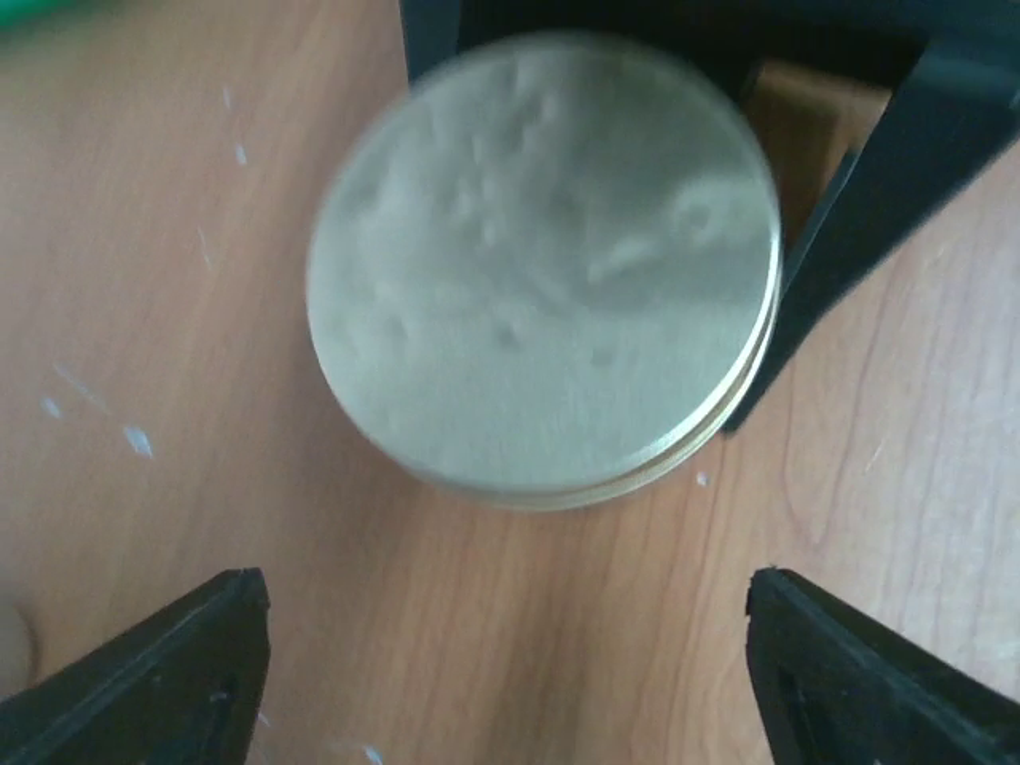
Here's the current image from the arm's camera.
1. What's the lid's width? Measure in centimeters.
8.0
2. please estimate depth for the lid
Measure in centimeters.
10.4
